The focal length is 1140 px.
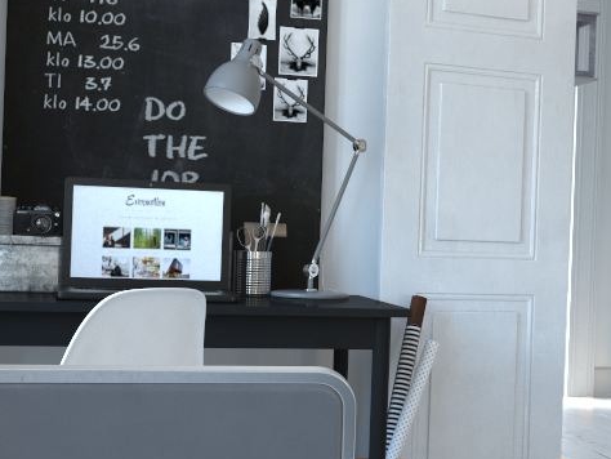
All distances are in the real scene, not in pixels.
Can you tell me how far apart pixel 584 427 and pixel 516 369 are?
2309mm

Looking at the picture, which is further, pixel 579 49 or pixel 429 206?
pixel 579 49

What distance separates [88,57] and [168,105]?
10.6 inches

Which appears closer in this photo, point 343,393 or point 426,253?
point 343,393

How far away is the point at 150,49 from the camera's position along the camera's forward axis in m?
3.51

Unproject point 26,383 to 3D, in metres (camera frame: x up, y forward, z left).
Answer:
(-0.15, 1.16, 0.27)

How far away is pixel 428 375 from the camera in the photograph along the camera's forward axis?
330 cm

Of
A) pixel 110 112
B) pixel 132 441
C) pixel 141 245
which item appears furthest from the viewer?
pixel 110 112

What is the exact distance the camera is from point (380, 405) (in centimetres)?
293

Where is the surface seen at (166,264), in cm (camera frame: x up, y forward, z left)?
(-10, 319, 38)

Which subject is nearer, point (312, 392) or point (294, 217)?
point (312, 392)

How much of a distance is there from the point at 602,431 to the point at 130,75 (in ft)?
10.9

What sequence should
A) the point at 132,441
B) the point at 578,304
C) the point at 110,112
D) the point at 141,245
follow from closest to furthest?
the point at 132,441
the point at 141,245
the point at 110,112
the point at 578,304

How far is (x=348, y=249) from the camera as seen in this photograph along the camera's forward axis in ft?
12.0

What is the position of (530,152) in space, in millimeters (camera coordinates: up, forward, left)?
(250, 3672, -731)

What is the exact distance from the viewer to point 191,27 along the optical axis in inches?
139

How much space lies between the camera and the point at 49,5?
11.3 ft

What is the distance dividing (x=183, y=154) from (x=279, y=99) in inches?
13.3

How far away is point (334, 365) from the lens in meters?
3.45

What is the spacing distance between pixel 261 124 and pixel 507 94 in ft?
2.60

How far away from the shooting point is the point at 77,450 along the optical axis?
46.6 inches

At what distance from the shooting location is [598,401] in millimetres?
6744

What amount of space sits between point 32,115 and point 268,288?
2.84 feet
